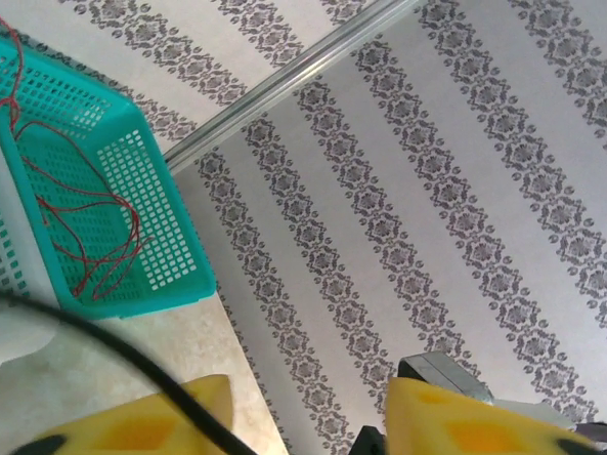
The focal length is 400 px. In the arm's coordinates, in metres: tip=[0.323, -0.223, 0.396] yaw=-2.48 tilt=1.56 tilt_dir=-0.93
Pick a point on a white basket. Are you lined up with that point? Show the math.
White basket: at (15, 333)
Going straight down, the gripper lands: left of the picture
Error right in the picture ≈ -0.014 m, ignoring height (the point only appears right of the landing spot because of the viewpoint)
Error up in the picture ≈ 0.192 m
Picture right, in the arm's axes = (cos(yaw), sin(yaw)) = (cos(-2.48), sin(-2.48)) = (-0.789, -0.614)
Picture up, in the arm's axes = (-sin(yaw), cos(yaw)) = (0.614, -0.789)
Move = error right * picture right + error up * picture up = -0.014 * (-0.789, -0.614) + 0.192 * (0.614, -0.789) = (0.129, -0.143) m
New position = tip + move = (0.323, -0.223) + (0.129, -0.143) = (0.452, -0.366) m
Distance to move = sqrt(0.129^2 + (-0.143)^2) = 0.193 m
Lined up (within 0.02 m)? 0.193 >= 0.02, so no
